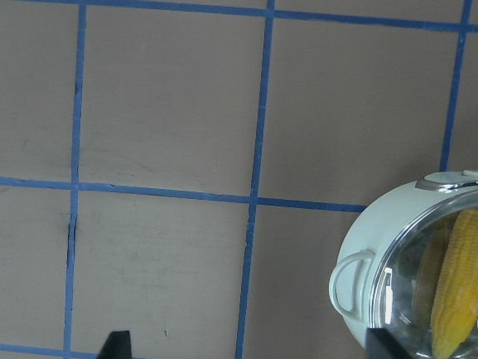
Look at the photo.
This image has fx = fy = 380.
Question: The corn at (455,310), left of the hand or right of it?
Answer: right

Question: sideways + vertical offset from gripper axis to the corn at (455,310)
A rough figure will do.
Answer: right by 10 inches, then down by 4 inches

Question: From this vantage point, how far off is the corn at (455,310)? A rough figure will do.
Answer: 17 inches

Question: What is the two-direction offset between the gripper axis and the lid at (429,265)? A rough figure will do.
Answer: right by 10 inches, then down by 2 inches

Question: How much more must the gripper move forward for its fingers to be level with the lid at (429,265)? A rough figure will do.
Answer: 12 inches

